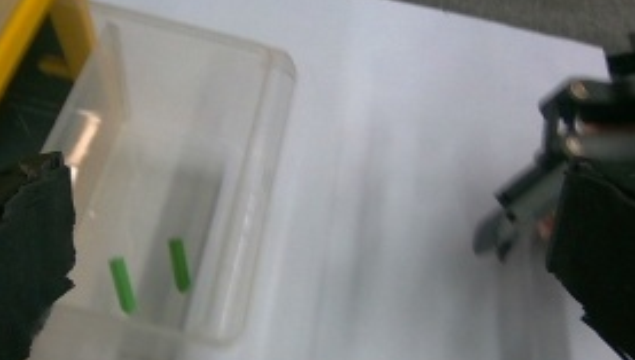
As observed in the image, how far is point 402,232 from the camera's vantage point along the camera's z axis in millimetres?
292

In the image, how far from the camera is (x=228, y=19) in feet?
1.099

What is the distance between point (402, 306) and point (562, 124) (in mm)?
126

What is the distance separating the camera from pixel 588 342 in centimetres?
28.6

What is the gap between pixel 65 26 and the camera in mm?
203

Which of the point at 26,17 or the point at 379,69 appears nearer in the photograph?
the point at 26,17

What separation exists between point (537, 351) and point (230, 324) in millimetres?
195

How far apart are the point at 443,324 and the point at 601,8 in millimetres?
1434

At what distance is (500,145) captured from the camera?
0.335m

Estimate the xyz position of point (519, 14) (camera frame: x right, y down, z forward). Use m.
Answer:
(0.510, -0.423, 1.309)

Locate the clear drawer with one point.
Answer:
[260, 166]

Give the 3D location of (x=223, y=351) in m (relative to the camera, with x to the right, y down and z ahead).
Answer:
(-0.046, 0.083, 0.242)

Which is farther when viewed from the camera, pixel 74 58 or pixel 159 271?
pixel 159 271

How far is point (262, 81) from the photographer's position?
0.195 meters

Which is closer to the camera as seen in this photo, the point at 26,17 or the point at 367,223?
the point at 26,17

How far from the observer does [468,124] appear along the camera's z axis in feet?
1.106

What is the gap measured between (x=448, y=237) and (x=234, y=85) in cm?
15.2

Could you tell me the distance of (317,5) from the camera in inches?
14.08
